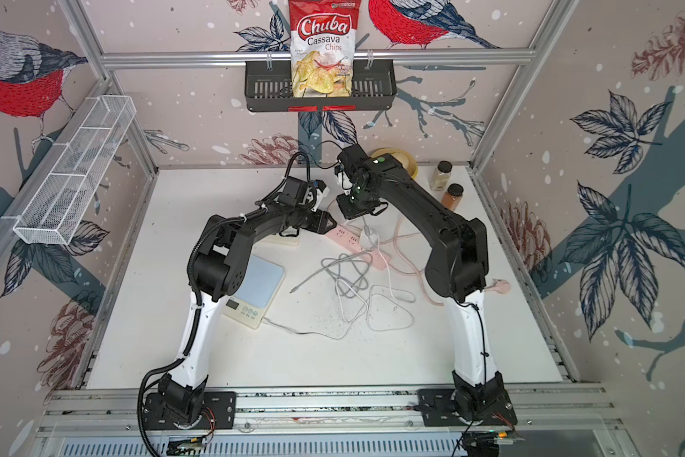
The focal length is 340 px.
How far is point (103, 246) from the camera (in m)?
0.979
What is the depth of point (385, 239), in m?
1.028
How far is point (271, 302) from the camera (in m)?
0.901
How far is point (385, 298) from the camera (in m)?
0.908
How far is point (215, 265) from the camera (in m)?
0.608
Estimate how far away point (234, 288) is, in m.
0.627
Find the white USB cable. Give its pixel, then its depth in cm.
(345, 336), 85.3 cm
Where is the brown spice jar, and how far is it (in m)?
(451, 198), 1.035 m
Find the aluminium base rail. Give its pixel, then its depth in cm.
(573, 407), 76.0 cm
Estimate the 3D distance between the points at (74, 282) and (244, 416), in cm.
53.1
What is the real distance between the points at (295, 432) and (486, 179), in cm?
104.1
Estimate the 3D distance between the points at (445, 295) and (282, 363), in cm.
44.1
